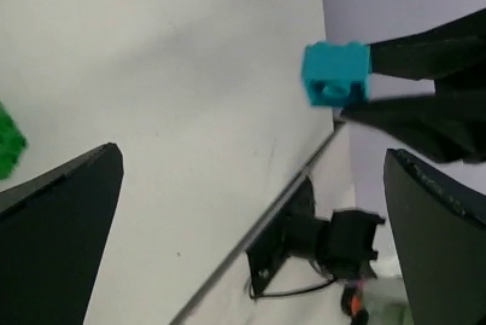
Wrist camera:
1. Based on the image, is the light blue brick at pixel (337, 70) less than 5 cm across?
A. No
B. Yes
B
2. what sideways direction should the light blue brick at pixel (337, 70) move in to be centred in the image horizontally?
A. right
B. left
B
